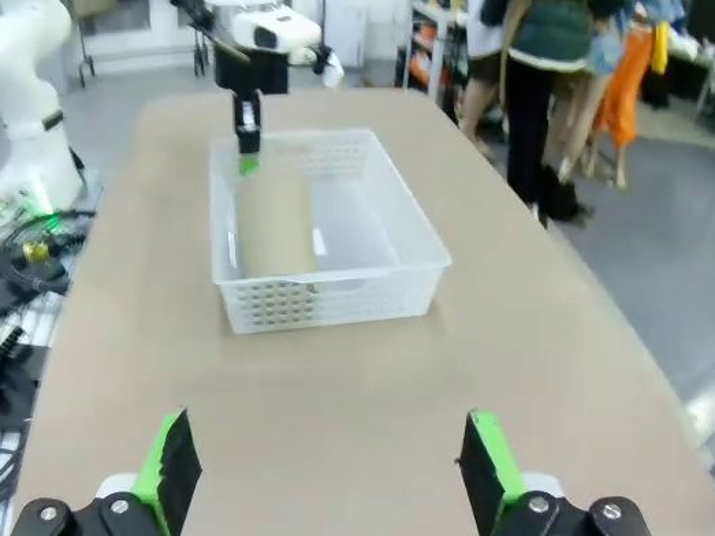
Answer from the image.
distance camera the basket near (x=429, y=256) 19.1in
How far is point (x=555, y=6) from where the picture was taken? 61.9in
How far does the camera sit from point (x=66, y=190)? 31.6in
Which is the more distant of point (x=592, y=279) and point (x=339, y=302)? Point (x=592, y=279)
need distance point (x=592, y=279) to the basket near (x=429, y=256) 69.9in
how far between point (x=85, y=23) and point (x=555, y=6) 135.8in
